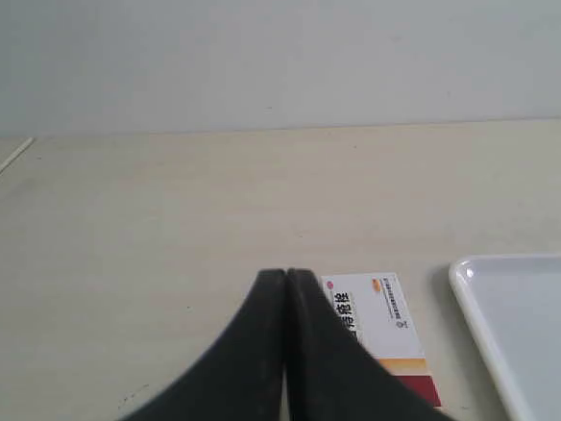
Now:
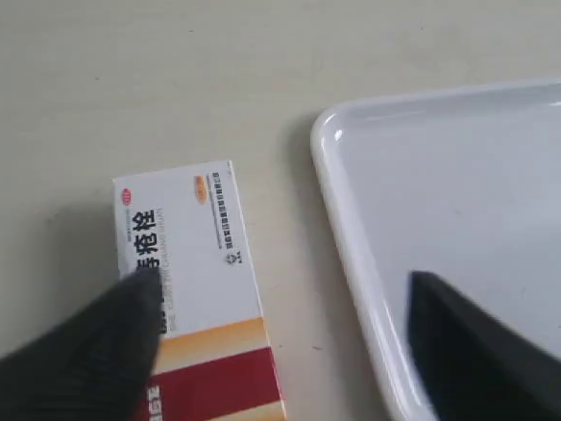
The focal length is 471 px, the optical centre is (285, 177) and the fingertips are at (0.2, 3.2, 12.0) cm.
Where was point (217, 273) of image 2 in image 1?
[391, 331]
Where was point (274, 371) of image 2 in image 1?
[435, 388]
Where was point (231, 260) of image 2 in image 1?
[400, 325]
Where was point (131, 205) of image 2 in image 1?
[333, 289]
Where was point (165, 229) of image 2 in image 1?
[355, 303]
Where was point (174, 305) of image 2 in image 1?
[365, 342]
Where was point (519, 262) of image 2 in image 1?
out of view
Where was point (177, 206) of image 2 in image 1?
[362, 292]
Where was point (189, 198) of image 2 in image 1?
[369, 289]
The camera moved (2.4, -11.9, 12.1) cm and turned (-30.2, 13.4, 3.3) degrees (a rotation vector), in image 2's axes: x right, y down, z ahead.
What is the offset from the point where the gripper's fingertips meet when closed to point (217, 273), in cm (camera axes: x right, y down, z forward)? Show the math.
Same point in image 1: (391, 331)
Lens distortion: small
Corrected for the turn = (391, 331) rotated by (30.2, -13.4, -3.3) degrees = (277, 72)
Disparity in y = 72 - 273 = -201 px
Pixels from centre = 72 - 177 = -105 px
Depth = (focal length × move down - pixels from centre × move ahead) / disparity = (471 × (-11.9) - (-105) × 12.1) / (-201) = (-5604.9 - (-1270.5)) / (-201) = -4334.4 / (-201) = 21.6 cm
Right of the camera = (x - centre x) × depth / focal length = (217 - 285) × 21.6 / 471 = -3.1 cm
Down from the camera = (y - centre y) × depth / focal length = (273 - 177) × 21.6 / 471 = 4.4 cm
From the fingertips = (right, down, depth) - fingertips = (-3.1, 4.4, 21.6) - (0.2, 3.2, 12.0) = (-3.3, 1.2, 9.6) cm
Between the fingers? no
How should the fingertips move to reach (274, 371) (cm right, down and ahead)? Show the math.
Same point in image 1: (435, 388)
Lens distortion: small
Corrected for the turn = (435, 388) rotated by (30.2, -13.4, -3.3) degrees = (315, 118)
Disparity in y = 118 - 371 = -253 px
Pixels from centre = 118 - 177 = -59 px
Depth = (focal length × move down - pixels from centre × move ahead) / disparity = (471 × (-11.9) - (-59) × 12.1) / (-253) = (-5604.9 - (-713.9)) / (-253) = -4891 / (-253) = 19.3 cm
Right of the camera = (x - centre x) × depth / focal length = (274 - 285) × 19.3 / 471 = -0.5 cm
Down from the camera = (y - centre y) × depth / focal length = (371 - 177) × 19.3 / 471 = 7.9 cm
From the fingertips = (right, down, depth) - fingertips = (-0.5, 7.9, 19.3) - (0.2, 3.2, 12.0) = (-0.7, 4.7, 7.3) cm
Between the fingers? no
